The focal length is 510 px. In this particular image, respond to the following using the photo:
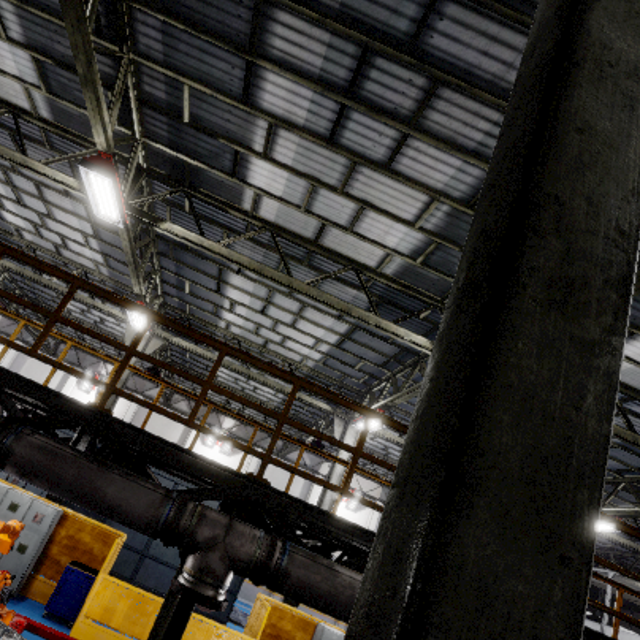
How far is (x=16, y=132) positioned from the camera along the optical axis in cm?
1064

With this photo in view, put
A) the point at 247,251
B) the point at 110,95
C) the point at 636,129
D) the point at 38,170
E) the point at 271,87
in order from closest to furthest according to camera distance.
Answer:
the point at 636,129, the point at 271,87, the point at 110,95, the point at 38,170, the point at 247,251

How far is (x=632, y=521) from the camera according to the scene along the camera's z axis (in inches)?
773

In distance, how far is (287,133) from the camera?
7.97m

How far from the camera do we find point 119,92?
302 inches

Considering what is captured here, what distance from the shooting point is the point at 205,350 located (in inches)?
660

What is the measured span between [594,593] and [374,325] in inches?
1299

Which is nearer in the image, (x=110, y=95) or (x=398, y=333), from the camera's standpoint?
(x=110, y=95)

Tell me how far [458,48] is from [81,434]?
20.0ft

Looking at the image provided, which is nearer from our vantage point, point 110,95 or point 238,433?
point 110,95

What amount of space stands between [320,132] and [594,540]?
723 cm

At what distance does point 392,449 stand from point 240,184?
1678 cm

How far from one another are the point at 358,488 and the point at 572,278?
32.0m

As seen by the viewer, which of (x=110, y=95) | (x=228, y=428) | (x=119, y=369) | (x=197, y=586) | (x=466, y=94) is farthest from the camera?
(x=228, y=428)

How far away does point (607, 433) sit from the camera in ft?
4.85

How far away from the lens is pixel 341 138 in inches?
302

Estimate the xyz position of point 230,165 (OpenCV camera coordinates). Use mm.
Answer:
(-1673, -2820, 9163)

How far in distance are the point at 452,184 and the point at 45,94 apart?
7510 mm

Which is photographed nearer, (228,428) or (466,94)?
(466,94)

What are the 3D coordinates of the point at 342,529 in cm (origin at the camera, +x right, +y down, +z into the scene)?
(24, 243, 589)

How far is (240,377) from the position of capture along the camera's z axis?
22.3 metres

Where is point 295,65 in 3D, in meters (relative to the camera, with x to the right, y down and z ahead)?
(-0.36, -3.40, 6.79)

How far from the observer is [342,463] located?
33.1 ft
